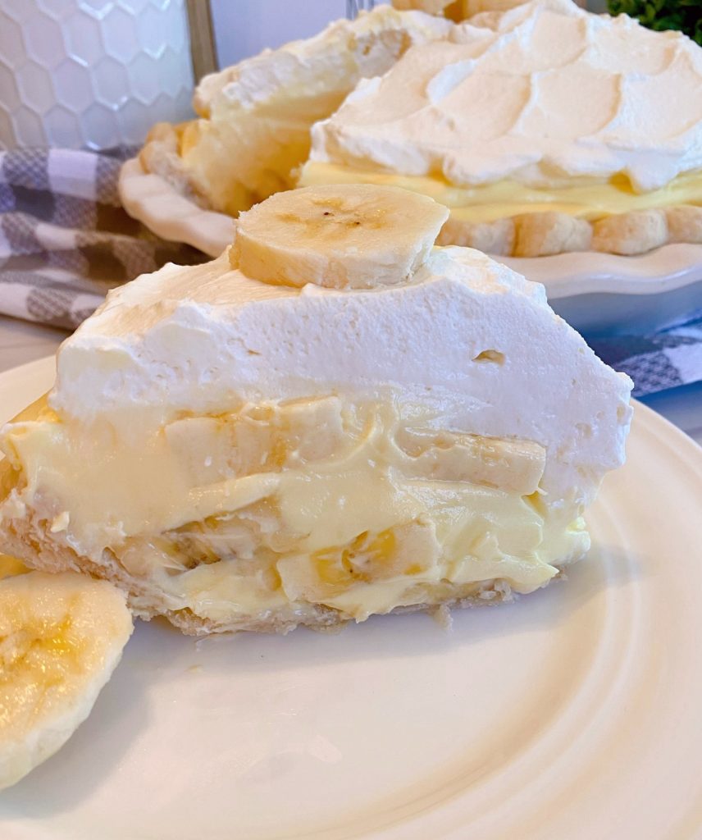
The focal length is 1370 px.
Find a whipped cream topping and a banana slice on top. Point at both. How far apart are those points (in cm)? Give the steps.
Whipped cream topping: at (361, 353), depth ~ 20.8 cm
Banana slice on top: at (337, 236), depth ~ 20.9 cm
Offset across the image ~ 1.8 cm
Depth offset = 20.9 - 20.8 = 0.1 cm
Straight-line distance = sqrt(offset across the image**2 + depth offset**2) = sqrt(1.8**2 + 0.1**2) = 1.8 cm
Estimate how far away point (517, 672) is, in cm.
21.1
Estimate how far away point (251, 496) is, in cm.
20.9
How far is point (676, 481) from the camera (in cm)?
24.2
